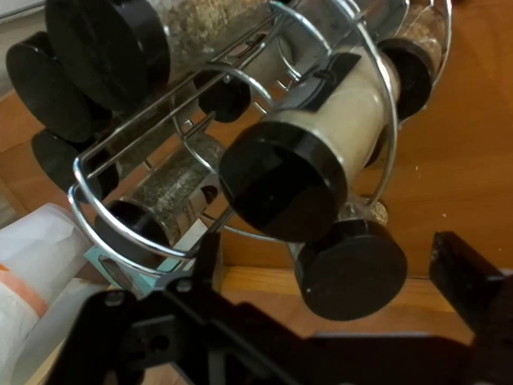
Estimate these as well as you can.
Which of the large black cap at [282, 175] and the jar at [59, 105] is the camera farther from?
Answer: the jar
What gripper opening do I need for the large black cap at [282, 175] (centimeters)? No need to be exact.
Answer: I'd say 4 centimeters.
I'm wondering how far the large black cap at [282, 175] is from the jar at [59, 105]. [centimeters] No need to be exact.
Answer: About 9 centimeters.
